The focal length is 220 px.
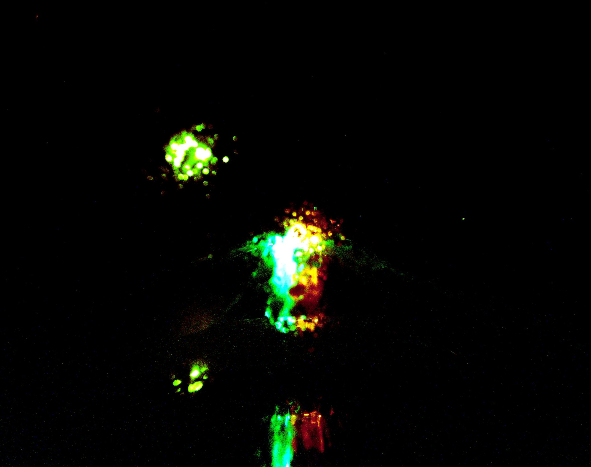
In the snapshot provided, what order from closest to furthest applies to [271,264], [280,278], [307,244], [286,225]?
[280,278] → [271,264] → [307,244] → [286,225]

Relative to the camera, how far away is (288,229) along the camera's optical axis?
202 ft

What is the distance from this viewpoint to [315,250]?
13328mm

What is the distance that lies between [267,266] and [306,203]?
2555 inches

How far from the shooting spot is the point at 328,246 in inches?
832

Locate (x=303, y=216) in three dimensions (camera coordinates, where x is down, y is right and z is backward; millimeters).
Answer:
(-5323, 1326, -73658)

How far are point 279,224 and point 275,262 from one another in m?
50.3

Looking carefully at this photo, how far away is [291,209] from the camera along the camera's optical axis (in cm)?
7462

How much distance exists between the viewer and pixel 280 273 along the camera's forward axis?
327 inches

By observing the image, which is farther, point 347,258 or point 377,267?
point 347,258

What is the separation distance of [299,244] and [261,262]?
9.49 feet

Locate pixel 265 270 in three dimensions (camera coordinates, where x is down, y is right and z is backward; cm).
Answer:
(155, -141, -913)

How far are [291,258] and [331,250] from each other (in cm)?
490

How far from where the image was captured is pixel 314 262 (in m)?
11.0

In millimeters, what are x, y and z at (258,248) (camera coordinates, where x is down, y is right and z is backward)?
(1671, -4388, -23520)

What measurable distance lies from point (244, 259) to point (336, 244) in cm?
1025

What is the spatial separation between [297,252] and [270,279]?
6.38m

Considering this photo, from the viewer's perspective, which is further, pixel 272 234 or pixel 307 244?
pixel 272 234

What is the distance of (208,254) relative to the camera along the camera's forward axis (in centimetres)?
1611

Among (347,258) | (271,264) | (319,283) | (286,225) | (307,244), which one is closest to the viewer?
(319,283)

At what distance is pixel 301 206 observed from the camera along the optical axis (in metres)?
73.8

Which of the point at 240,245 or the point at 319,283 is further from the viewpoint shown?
the point at 240,245

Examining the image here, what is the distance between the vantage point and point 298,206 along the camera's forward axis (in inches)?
2908
